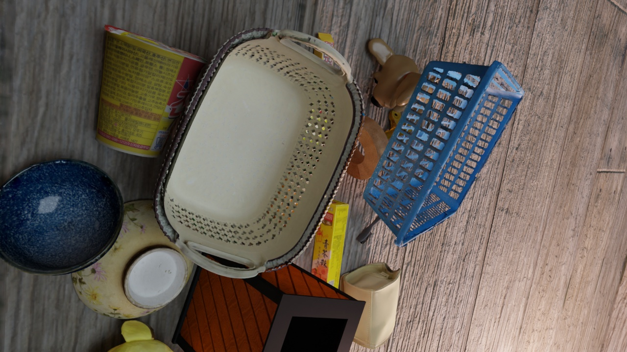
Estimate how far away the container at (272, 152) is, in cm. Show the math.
Endpoints: (310, 36), (207, 271)
Real size: about 28.8 cm
Apparent size = sqrt((310 - 207)^2 + (271 - 36)^2) = 257 px
Focal length: about 450 px
Distance = focal length * real size / apparent size = 450 * 28.8 / 257 = 50.4 cm
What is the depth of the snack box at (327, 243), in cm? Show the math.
Endpoints: (334, 200), (324, 281)
Real size: about 12.9 cm
Apparent size = sqrt((334 - 324)^2 + (281 - 200)^2) = 82 px
Distance = focal length * real size / apparent size = 450 * 12.9 / 82 = 70.8 cm
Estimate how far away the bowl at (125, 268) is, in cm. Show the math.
Endpoints: (151, 201), (79, 298)
Real size: about 13.8 cm
Apparent size = sqrt((151 - 79)^2 + (298 - 201)^2) = 121 px
Distance = focal length * real size / apparent size = 450 * 13.8 / 121 = 51.3 cm
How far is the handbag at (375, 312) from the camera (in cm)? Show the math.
Endpoints: (370, 263), (370, 348)
Real size: about 15.2 cm
Apparent size = 348 - 263 = 85 px
Distance = focal length * real size / apparent size = 450 * 15.2 / 85 = 80.5 cm
